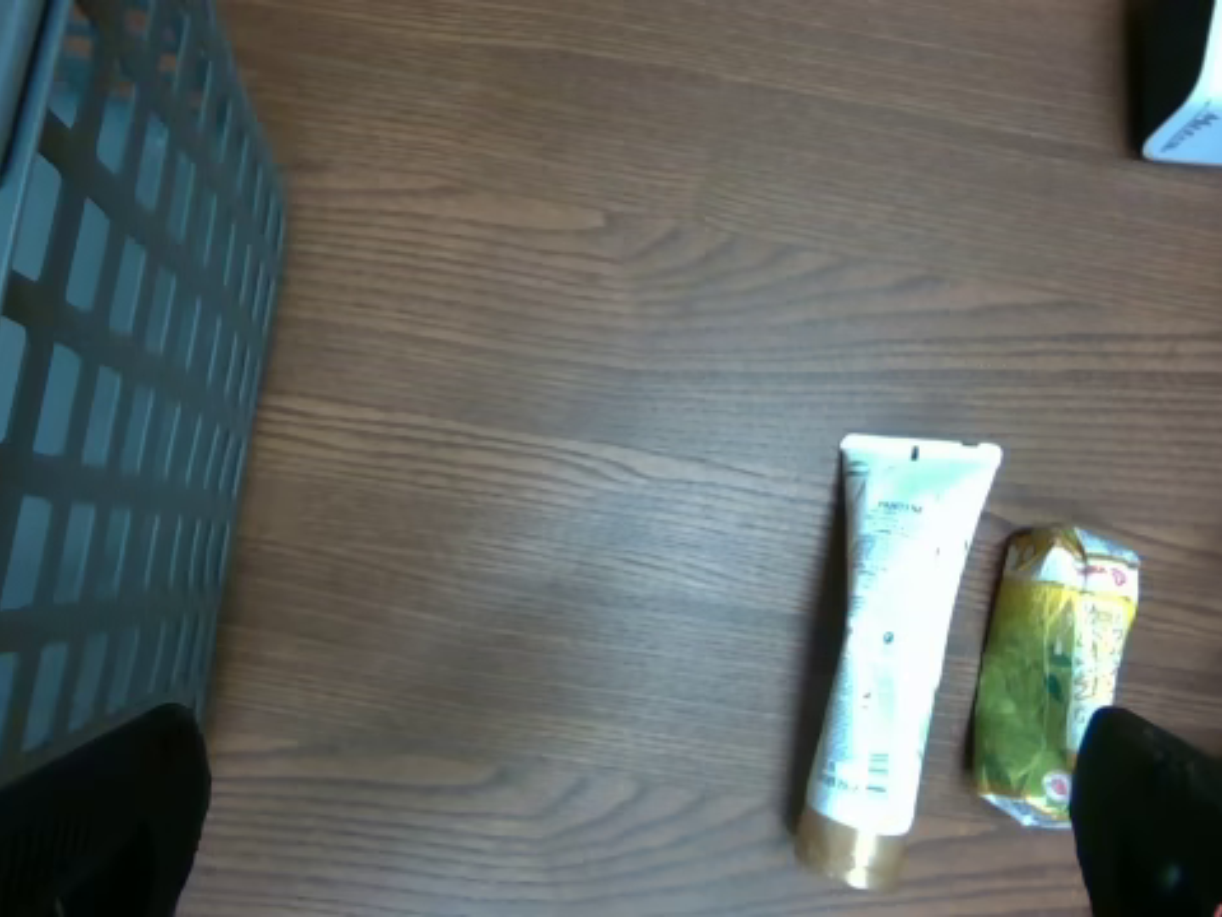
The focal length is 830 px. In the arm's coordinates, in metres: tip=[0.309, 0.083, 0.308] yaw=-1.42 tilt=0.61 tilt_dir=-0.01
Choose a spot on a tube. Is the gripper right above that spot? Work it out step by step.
Tube: pixel (915, 480)
Where the gripper would land: (553, 620)
Offset right in the picture ≈ 0.171 m
Offset up in the picture ≈ 0.069 m
Picture right, in the arm's axes = (cos(yaw), sin(yaw)) = (cos(-1.42), sin(-1.42)) = (0.150, -0.989)
Picture up, in the arm's axes = (-sin(yaw), cos(yaw)) = (0.989, 0.150)
Move = offset right · picture right + offset up · picture up = 0.171 · (0.150, -0.989) + 0.069 · (0.989, 0.150) = (0.094, -0.159) m
Goal = tip + move = (0.309, 0.083) + (0.094, -0.159) = (0.403, -0.076) m
Length of the move = √(0.094² + (-0.159)²) = 0.185 m
Lined up (within 0.02 m)? 0.185 ≥ 0.02, so no
